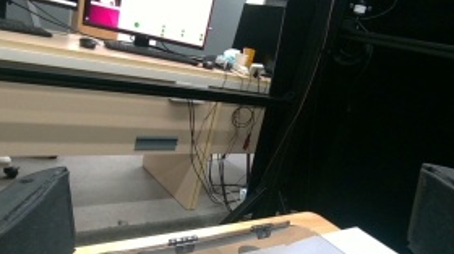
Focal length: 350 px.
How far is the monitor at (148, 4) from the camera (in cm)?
168.1
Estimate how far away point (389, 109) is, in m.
1.38
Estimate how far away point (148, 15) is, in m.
1.68
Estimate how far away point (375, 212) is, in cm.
144.7
